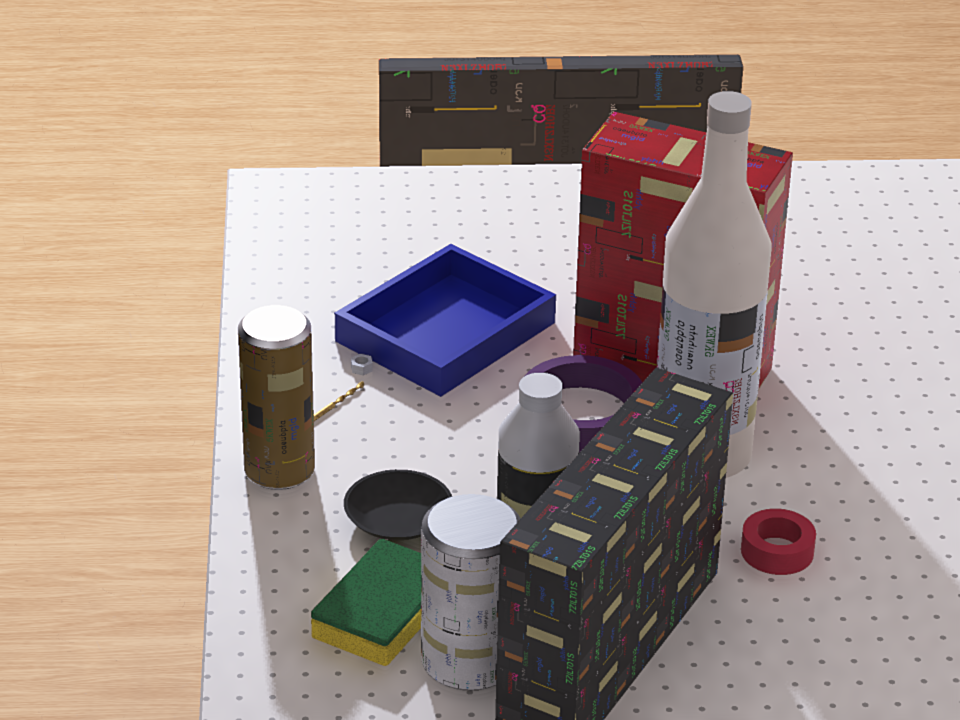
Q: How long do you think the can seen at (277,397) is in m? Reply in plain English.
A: I make the can seen at (277,397) about 0.14 meters.
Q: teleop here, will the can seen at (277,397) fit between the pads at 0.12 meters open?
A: Yes.
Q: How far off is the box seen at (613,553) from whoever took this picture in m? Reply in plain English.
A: 1.62 meters, roughly.
